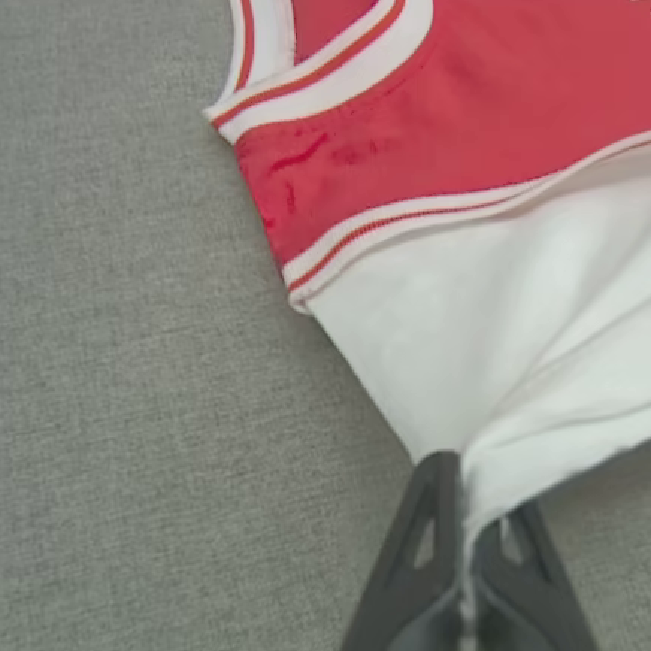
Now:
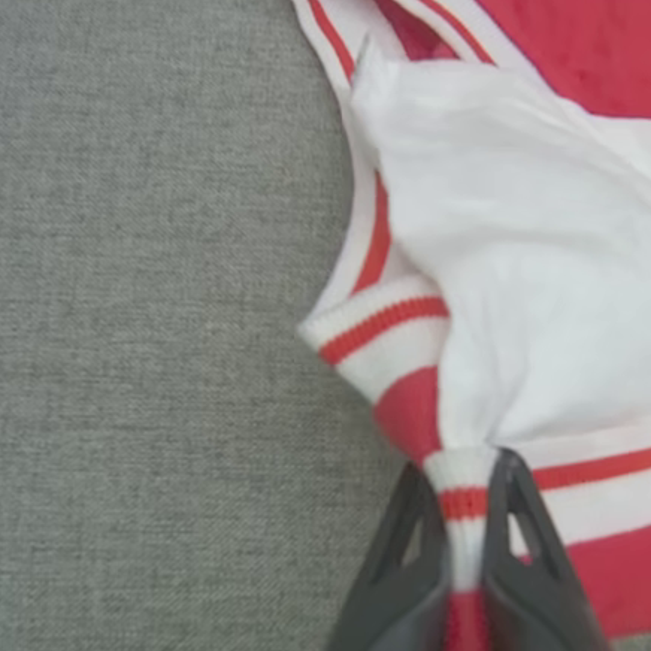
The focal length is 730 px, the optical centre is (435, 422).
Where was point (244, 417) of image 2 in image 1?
[253, 305]
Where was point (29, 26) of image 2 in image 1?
[30, 105]
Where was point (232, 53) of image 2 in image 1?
[180, 87]
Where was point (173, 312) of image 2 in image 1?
[185, 253]
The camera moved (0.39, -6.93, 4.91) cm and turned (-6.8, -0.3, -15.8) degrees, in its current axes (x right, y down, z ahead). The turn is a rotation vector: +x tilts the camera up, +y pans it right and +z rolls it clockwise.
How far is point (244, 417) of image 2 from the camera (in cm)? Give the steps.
In image 1: (253, 305)
Lens distortion: small
Without the rotation = (253, 305) rotated by (6.8, 0.3, 15.8) degrees = (303, 169)
Parallax in y = 169 - 417 = -248 px
Pixels from centre = 169 - 422 = -253 px
Depth = (focal length * move down - pixels from centre * move ahead) / parallax = (730 * (-6.93) - (-253) * 4.91) / (-248) = (-5058.9 - (-1242.23)) / (-248) = -3816.67 / (-248) = 15.4 cm
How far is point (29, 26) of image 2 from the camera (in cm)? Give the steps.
In image 1: (30, 105)
Lens distortion: too large to triangulate
Depth: about 17.8 cm
